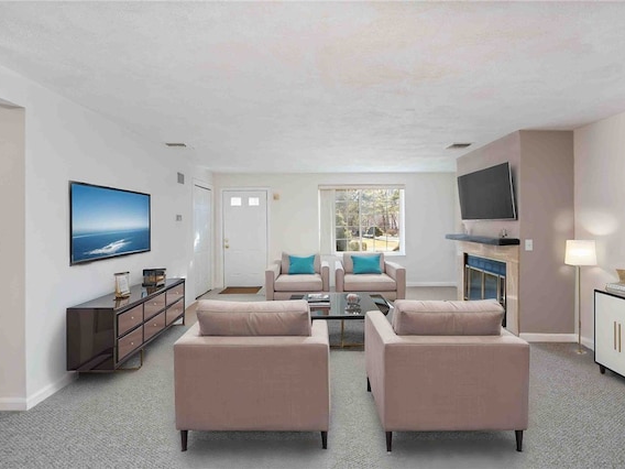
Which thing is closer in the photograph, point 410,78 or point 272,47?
point 272,47

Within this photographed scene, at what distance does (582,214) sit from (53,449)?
516 cm

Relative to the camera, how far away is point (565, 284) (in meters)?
4.30

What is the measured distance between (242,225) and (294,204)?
116 centimetres

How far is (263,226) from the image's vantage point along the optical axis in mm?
7766

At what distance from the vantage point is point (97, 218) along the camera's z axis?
11.8ft

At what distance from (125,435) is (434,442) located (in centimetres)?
197

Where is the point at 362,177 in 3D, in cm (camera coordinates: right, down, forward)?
(103, -116, 766)

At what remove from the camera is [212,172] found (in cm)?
754

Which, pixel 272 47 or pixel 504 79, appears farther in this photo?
pixel 504 79

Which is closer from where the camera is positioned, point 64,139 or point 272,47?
point 272,47

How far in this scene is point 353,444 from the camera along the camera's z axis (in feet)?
7.58

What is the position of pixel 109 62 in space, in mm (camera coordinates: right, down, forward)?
(-1317, -1119, 2463)

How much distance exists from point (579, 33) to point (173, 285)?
167 inches

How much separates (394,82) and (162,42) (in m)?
1.59

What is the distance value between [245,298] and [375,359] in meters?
4.52

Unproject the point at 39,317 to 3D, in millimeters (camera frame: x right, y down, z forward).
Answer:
(-2086, 634, 2905)

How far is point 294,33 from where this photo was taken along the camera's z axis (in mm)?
2072

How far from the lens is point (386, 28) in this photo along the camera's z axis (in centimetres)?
201

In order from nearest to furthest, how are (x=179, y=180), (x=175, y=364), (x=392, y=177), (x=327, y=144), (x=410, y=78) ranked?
(x=175, y=364)
(x=410, y=78)
(x=327, y=144)
(x=179, y=180)
(x=392, y=177)

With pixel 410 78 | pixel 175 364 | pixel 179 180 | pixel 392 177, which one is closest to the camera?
pixel 175 364

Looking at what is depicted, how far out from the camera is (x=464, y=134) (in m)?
4.46

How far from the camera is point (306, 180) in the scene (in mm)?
7706
